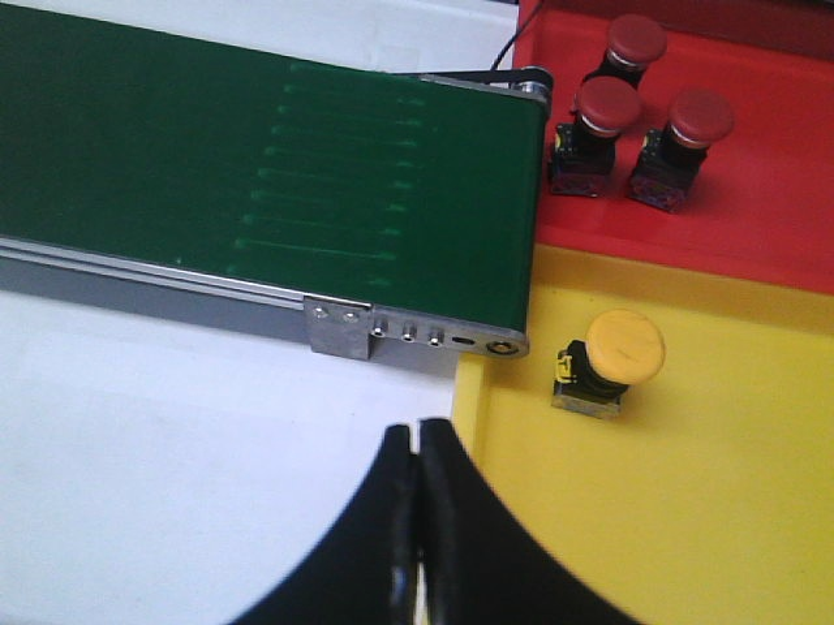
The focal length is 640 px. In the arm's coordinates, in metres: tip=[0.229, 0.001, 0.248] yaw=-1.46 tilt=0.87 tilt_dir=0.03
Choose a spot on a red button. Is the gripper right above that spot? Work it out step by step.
Red button: pixel (635, 35)
Spot straight below the gripper: (388, 590)
Error right in the picture ≈ 0.150 m
Error up in the picture ≈ 0.307 m
Picture right, in the arm's axes = (cos(yaw), sin(yaw)) = (cos(-1.46), sin(-1.46)) = (0.111, -0.994)
Picture up, in the arm's axes = (-sin(yaw), cos(yaw)) = (0.994, 0.111)
Move = error right * picture right + error up * picture up = 0.150 * (0.111, -0.994) + 0.307 * (0.994, 0.111) = (0.322, -0.115) m
Goal = tip + move = (0.229, 0.001) + (0.322, -0.115) = (0.551, -0.114) m
Distance to move = sqrt(0.322^2 + (-0.115)^2) = 0.342 m
Lined up (within 0.02 m)? 0.342 >= 0.02, so no
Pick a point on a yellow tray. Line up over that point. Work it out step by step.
Yellow tray: pixel (687, 504)
Spot straight below the gripper: (388, 590)
Error right in the picture ≈ 0.160 m
Error up in the picture ≈ 0.041 m
Picture right, in the arm's axes = (cos(yaw), sin(yaw)) = (cos(-1.46), sin(-1.46)) = (0.111, -0.994)
Picture up, in the arm's axes = (-sin(yaw), cos(yaw)) = (0.994, 0.111)
Move = error right * picture right + error up * picture up = 0.160 * (0.111, -0.994) + 0.041 * (0.994, 0.111) = (0.059, -0.154) m
Goal = tip + move = (0.229, 0.001) + (0.059, -0.154) = (0.288, -0.153) m
Distance to move = sqrt(0.059^2 + (-0.154)^2) = 0.165 m
Already lined up (within 0.02 m)? 0.165 >= 0.02, so no
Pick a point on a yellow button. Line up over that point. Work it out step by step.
Yellow button: pixel (623, 344)
Spot straight below the gripper: (388, 590)
Error right in the picture ≈ 0.109 m
Error up in the picture ≈ 0.100 m
Picture right, in the arm's axes = (cos(yaw), sin(yaw)) = (cos(-1.46), sin(-1.46)) = (0.111, -0.994)
Picture up, in the arm's axes = (-sin(yaw), cos(yaw)) = (0.994, 0.111)
Move = error right * picture right + error up * picture up = 0.109 * (0.111, -0.994) + 0.100 * (0.994, 0.111) = (0.111, -0.097) m
Goal = tip + move = (0.229, 0.001) + (0.111, -0.097) = (0.340, -0.096) m
Distance to move = sqrt(0.111^2 + (-0.097)^2) = 0.147 m
Already lined up (within 0.02 m)? 0.147 >= 0.02, so no
